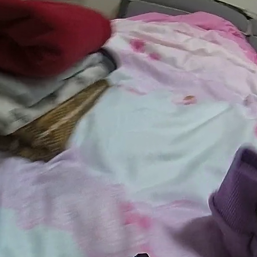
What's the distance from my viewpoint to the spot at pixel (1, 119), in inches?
Maybe 9.2 in.

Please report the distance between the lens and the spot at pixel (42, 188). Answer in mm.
230 mm.

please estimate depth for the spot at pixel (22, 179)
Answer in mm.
238 mm from the camera.

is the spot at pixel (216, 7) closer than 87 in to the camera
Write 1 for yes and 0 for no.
1

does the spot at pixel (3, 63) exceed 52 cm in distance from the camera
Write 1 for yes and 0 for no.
0

